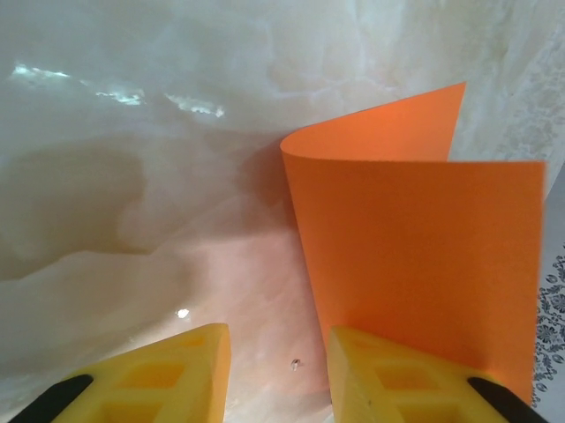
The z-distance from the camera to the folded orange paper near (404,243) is 2.9 inches.
